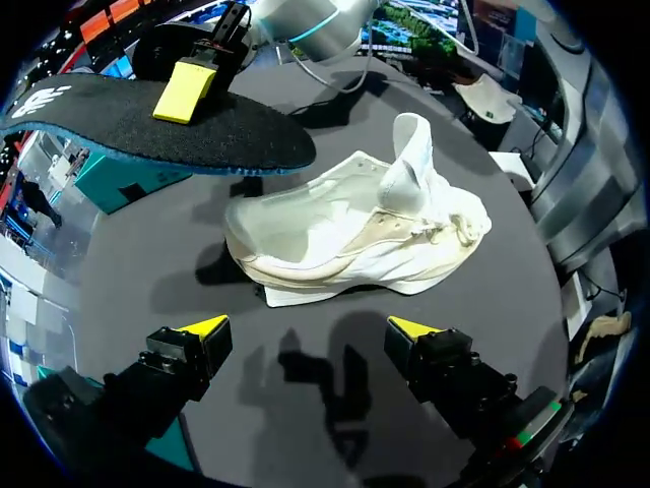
From the camera's viewpoint, is point 223,138 closer in than point 376,247? Yes or no?
Answer: Yes.
What's the straight distance from point 219,328 over to point 164,222? Measure in cm. A rough figure will do. Leave out the unit.
Answer: 32
What's the depth of point 219,328 in this frame? Measure in cm. A rough figure will do. Leave out the unit.
Answer: 9
So how far away from us is point 379,389 in this picture? Measure in cm. A rough figure will do. Leave out the unit.
Answer: 18
Which one is more distant from the lens: point 238,346 or point 201,128?
Answer: point 238,346
What depth does the camera see point 164,222 at? Measure in cm. A rough figure will do. Leave out the unit.
Answer: 30
What distance separates point 379,389 from point 223,138? Measure in cm. A rough figure will do. Leave out the unit.
Answer: 25
